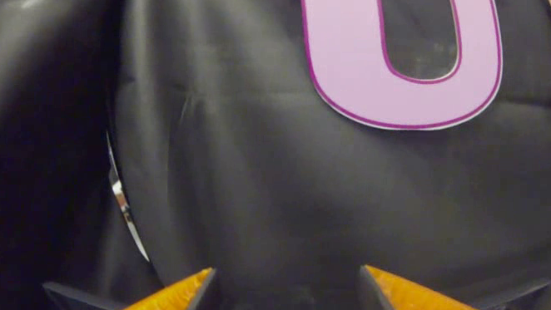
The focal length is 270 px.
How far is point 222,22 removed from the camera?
326 millimetres

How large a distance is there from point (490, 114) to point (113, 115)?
18.94 inches

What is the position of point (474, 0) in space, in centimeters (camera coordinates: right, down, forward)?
(25.7, -24.1, 22.8)

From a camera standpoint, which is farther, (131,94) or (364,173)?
(364,173)

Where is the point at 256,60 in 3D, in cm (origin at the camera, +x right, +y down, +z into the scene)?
(-2.6, -14.2, 33.7)

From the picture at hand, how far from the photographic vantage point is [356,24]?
0.972ft

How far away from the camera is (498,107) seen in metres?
0.276

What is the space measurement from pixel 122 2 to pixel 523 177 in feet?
2.058

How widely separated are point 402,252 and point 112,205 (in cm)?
41.9

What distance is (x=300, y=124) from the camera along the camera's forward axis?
349 millimetres

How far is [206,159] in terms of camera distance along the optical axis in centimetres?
35.4

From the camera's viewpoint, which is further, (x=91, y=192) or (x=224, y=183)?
(x=224, y=183)

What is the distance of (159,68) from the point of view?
0.954 feet

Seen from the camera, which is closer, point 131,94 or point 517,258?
point 131,94

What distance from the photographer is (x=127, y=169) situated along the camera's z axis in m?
0.290

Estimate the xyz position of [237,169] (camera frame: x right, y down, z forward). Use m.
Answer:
(-0.051, 0.023, 0.363)

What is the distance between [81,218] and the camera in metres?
0.250

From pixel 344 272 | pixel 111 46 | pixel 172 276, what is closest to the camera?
pixel 111 46

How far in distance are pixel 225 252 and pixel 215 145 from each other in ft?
0.589

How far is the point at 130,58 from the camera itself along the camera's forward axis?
26.5cm

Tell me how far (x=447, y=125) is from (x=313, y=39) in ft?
0.712

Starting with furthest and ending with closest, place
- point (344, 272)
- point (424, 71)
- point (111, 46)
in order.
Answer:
1. point (344, 272)
2. point (424, 71)
3. point (111, 46)

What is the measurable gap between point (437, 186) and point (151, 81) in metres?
0.398
